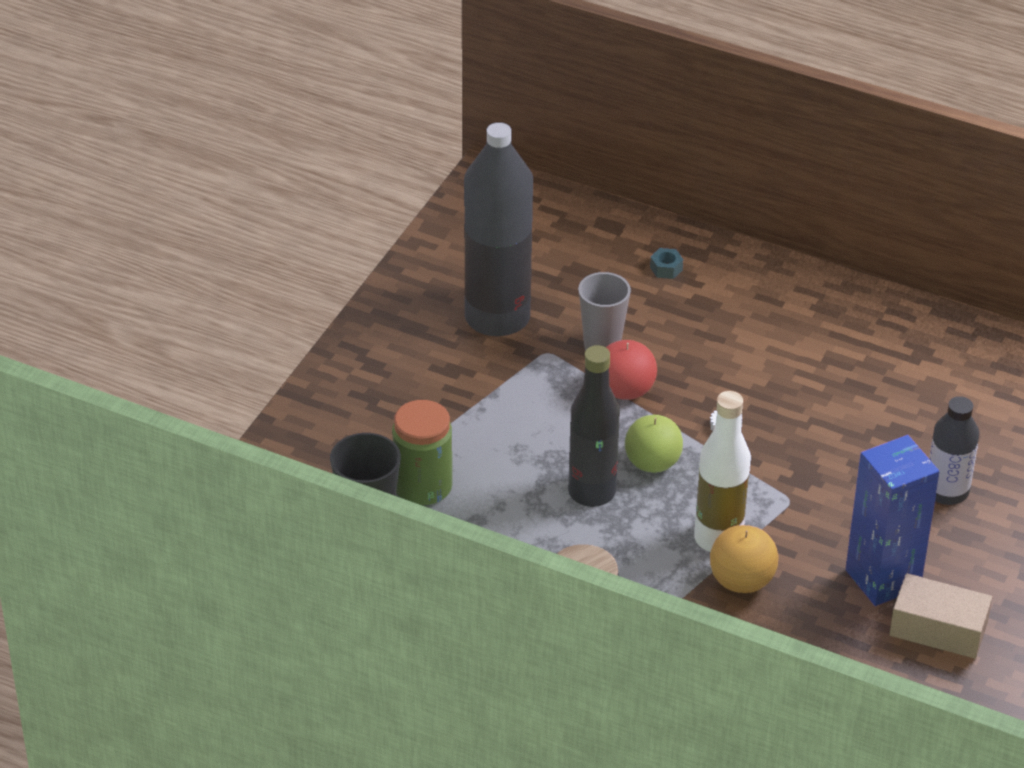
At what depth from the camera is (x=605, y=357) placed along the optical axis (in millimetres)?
3416

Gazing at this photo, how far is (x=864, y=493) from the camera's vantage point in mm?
3371

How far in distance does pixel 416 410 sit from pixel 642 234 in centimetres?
57.6

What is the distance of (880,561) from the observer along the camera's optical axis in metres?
3.389

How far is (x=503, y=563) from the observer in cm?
275.9

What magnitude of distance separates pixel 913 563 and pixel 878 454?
16.2cm

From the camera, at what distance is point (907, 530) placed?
337.1 cm

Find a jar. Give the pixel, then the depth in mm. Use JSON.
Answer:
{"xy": [423, 452], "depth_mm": 3485}

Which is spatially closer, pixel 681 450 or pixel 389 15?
pixel 681 450

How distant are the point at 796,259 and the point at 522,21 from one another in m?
0.493

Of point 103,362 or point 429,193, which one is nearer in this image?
point 103,362

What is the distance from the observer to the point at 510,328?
148.81 inches

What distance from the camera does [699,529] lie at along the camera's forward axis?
137.57 inches

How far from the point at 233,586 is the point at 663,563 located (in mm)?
695

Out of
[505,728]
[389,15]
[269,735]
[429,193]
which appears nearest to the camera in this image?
[505,728]

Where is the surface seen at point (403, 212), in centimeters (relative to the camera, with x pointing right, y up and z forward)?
(-20.6, 32.5, 543.2)

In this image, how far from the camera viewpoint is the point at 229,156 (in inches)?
218.50

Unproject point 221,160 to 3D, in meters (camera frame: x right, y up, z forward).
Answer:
(-0.562, 0.432, 5.541)
